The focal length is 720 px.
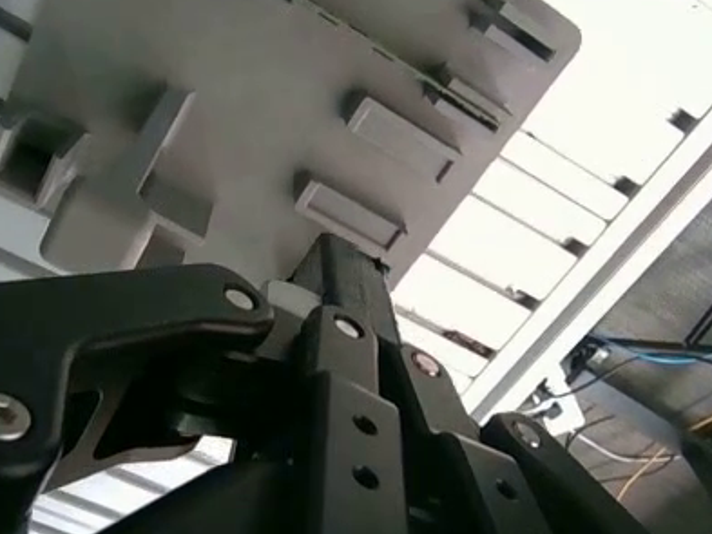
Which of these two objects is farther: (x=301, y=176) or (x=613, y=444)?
(x=613, y=444)

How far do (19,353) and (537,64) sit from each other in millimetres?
287

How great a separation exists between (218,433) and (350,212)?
0.257 meters

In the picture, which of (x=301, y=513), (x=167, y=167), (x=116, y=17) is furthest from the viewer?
(x=167, y=167)

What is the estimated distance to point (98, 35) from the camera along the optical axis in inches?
12.67

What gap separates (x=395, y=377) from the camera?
5.03 inches

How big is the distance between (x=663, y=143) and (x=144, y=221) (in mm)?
271

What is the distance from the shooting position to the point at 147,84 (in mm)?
334

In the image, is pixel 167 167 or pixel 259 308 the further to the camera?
pixel 167 167

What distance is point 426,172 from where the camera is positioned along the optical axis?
35.5 cm

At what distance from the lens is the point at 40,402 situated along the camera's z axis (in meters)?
0.075

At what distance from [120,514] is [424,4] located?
0.375m

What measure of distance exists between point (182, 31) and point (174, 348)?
0.255 meters

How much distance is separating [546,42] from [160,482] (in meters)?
0.350

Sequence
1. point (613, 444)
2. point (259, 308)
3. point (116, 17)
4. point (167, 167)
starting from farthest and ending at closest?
point (613, 444), point (167, 167), point (116, 17), point (259, 308)

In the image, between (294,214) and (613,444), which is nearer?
(294,214)

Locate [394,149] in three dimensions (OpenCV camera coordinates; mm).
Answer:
(17, -55, 348)

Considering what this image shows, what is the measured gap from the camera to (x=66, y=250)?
0.220 metres

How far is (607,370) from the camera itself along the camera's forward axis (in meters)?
1.409

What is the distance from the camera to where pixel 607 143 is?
0.373m

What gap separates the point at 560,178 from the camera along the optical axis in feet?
1.247

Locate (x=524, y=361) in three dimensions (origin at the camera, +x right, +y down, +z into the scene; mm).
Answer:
(99, 56, 434)

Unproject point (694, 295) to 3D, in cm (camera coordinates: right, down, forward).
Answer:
(63.3, 5.6, 140.1)
